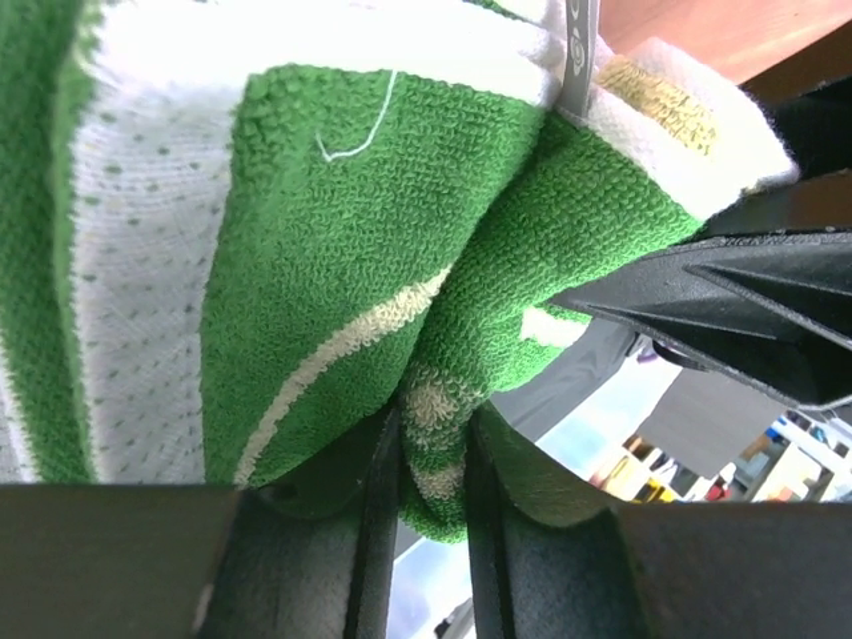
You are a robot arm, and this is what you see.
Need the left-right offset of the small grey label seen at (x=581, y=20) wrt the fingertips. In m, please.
0.027 m right
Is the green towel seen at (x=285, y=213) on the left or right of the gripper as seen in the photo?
left
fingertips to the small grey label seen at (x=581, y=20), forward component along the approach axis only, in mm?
19 mm
